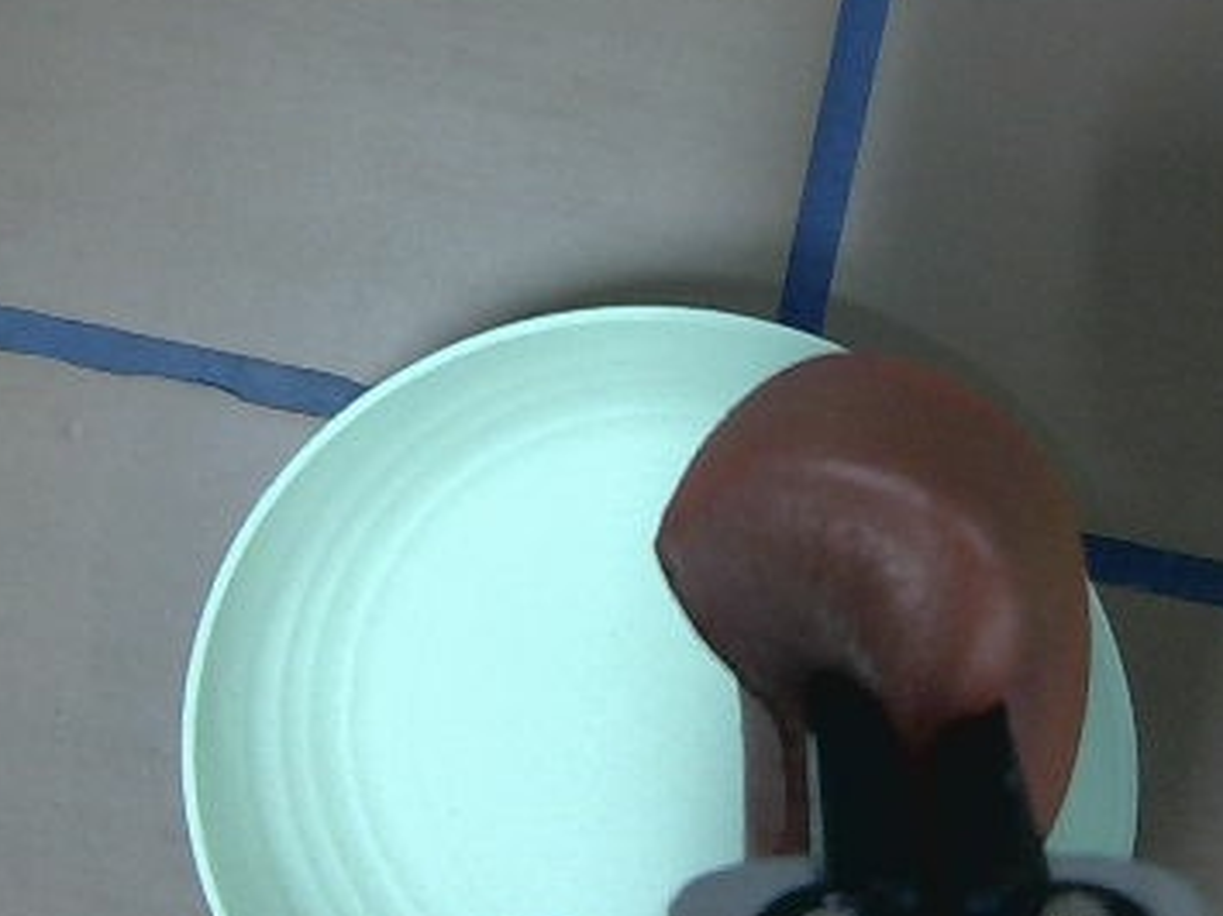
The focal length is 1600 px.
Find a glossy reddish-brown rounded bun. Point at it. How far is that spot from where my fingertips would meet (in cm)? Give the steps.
Where the fingertips would meet: at (905, 802), depth ≈ 16.0 cm
Glossy reddish-brown rounded bun: at (866, 525), depth ≈ 16.4 cm
Ahead = object depth - fingertip depth = 16.4 - 16.0 = 0.4 cm
Right of the fingertips ≈ -0.4 cm
Down from the fingertips ≈ -2.7 cm
Distance = √(ahead² + right² + down²) = √(0.4² + (-0.4)² + (-2.7)²) = 2.8 cm
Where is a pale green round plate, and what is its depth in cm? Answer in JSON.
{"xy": [463, 724], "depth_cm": 36.3}
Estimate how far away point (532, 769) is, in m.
0.36
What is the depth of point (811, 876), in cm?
13.0
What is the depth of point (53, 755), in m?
0.37
